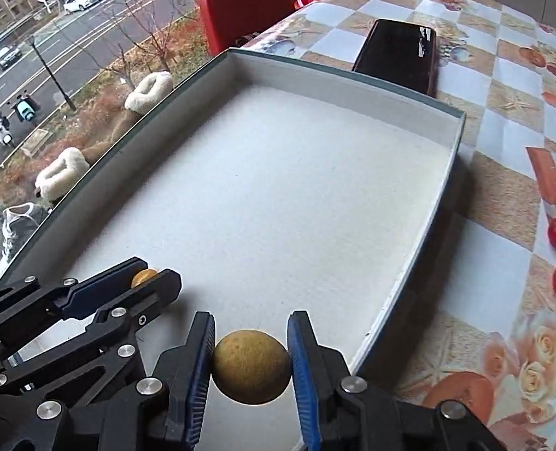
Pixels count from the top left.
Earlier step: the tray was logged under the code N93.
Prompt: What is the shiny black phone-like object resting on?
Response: The patterned tablecloth

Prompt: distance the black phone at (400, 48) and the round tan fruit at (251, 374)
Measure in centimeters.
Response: 33.5 cm

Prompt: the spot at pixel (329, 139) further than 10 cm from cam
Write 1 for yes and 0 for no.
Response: 1

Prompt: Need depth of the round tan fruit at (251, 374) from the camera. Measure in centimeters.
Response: 9.6 cm

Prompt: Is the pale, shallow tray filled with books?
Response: No, there are no books in the tray.

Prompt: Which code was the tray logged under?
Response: The tray was logged under the code N93.

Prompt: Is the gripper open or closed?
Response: The gripper is open, with its two fingers apart.

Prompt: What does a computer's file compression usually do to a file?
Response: It reduces the amount of storage space the file takes up.

